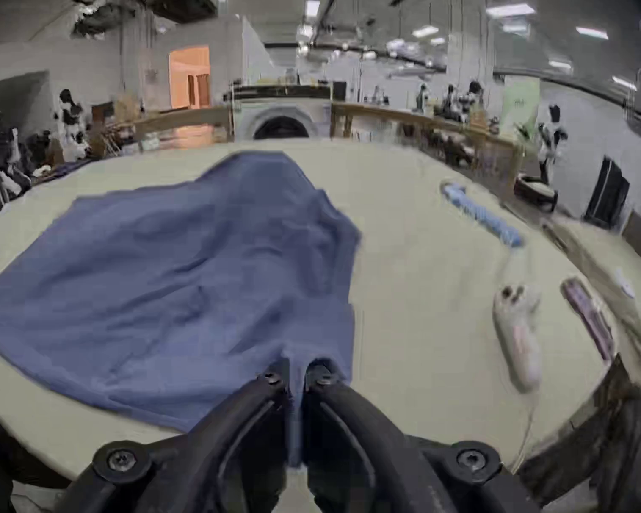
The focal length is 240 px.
What distance is the point seen at (175, 276) from the camera at? Reply in plain English. -> The camera is separated from the point seen at (175, 276) by 23.3 centimetres.
Would you say pixel (185, 406) or pixel (273, 112) is farther from the camera? Reply in plain English. -> Of pixel (185, 406) and pixel (273, 112), the one farther from the camera is pixel (273, 112).
Tell which is farther away: pixel (180, 254) or pixel (492, 142). Reply in plain English. -> Ranking pixel (180, 254) and pixel (492, 142) by depth, the farther comes out as pixel (492, 142).
Given 41 centimetres, is pixel (199, 336) nearer the camera than that? -> yep
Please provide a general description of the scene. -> A black two-fingered gripper is positioned over a pale, rounded table in a large indoor workspace. Blue fabric covers much of the left side of the table, while several smaller items lie on the right. Further tables, a white front-loading machine and assorted equipment are visible in the background beneath bright ceiling lights.
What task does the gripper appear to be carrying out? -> The gripper appears to be grasping or handling a piece of blue fabric on the table.
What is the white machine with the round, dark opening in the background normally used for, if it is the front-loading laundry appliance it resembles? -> Such an appliance is normally used for washing or drying laundry.
